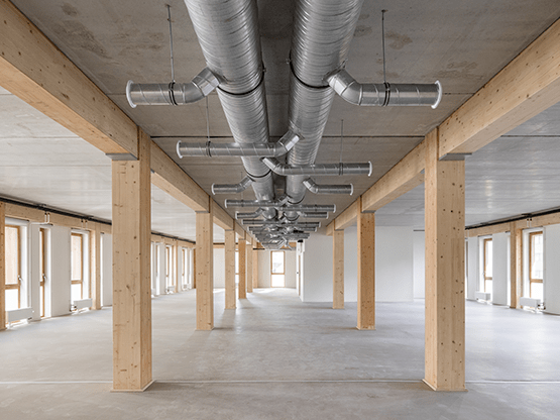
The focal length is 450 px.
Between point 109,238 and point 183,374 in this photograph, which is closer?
point 183,374

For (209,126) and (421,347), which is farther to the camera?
(421,347)

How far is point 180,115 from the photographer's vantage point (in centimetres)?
504

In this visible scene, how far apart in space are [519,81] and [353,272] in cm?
1507

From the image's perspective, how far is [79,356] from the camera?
738 cm

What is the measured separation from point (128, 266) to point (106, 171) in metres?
3.21

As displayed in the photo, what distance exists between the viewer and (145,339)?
5.46 meters

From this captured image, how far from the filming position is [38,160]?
706 centimetres

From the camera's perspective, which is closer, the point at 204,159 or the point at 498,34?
the point at 498,34

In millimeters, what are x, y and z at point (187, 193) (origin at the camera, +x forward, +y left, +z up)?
(8233, 1685, 302)

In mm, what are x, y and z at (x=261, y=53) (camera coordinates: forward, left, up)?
(3345, 134, 1155)

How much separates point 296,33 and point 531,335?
374 inches

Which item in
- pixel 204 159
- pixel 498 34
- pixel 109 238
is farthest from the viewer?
pixel 109 238

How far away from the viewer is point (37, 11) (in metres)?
2.96

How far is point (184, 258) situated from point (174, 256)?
9.79ft

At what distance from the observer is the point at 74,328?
35.6 feet

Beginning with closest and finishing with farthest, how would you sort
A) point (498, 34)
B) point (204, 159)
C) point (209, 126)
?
point (498, 34) → point (209, 126) → point (204, 159)

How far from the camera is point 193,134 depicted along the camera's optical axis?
574cm

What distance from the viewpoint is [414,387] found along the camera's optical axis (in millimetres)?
5517

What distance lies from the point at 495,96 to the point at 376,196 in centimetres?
523

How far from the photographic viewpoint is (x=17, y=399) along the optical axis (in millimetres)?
5100

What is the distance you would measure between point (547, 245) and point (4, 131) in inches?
586

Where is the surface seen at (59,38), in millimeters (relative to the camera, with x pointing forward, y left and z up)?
(3311, 1615, 1249)
